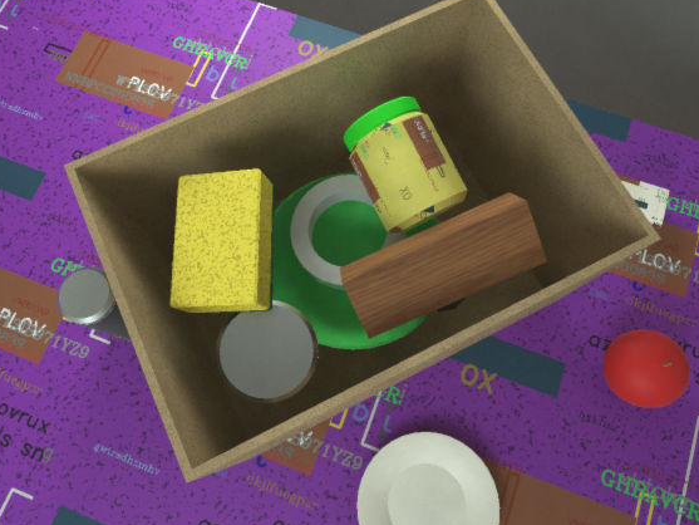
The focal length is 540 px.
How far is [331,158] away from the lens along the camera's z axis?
616 mm

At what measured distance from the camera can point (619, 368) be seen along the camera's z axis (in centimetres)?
53.8

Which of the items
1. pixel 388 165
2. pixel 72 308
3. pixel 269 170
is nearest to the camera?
pixel 388 165

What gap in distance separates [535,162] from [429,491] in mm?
345

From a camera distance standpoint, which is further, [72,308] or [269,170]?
[269,170]

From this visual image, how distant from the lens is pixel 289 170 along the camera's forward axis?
59.3 cm

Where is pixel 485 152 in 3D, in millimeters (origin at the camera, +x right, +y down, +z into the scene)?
(149, -121, 596)

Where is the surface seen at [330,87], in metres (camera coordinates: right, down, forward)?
(-0.017, -0.158, 0.488)

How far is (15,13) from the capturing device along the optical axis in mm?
732

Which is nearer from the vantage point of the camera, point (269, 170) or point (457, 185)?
point (457, 185)

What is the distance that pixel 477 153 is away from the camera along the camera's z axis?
61.6 cm

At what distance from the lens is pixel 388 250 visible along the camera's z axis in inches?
17.31

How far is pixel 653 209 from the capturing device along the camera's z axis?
60.2 centimetres

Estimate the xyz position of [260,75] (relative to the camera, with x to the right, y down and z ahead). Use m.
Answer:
(-0.115, -0.241, 0.700)

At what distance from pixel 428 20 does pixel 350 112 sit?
0.117m

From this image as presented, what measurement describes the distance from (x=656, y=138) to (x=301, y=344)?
522mm

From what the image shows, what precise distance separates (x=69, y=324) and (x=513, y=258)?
0.491m

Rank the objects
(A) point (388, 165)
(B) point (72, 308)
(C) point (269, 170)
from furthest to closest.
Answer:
(C) point (269, 170), (B) point (72, 308), (A) point (388, 165)

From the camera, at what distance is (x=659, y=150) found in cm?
66.3

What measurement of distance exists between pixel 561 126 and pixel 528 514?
15.15 inches

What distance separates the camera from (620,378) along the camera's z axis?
0.537m

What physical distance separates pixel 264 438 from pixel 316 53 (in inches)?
20.55

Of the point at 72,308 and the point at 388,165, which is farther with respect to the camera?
the point at 72,308
